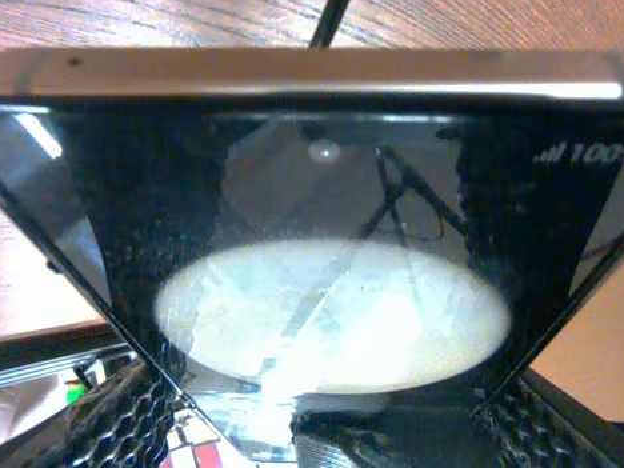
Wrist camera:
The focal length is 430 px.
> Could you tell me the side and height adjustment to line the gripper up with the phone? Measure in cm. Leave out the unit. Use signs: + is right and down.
[0.1, -4.7]
